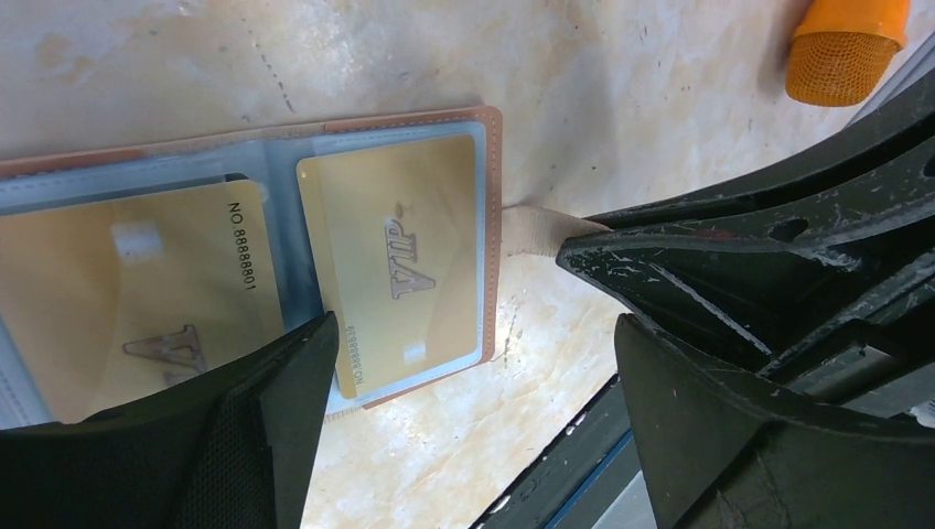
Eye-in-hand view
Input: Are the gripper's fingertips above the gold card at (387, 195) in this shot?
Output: No.
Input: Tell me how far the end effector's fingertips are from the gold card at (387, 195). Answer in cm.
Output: Approximately 4.8 cm.
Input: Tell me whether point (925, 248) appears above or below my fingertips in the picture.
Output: Above.
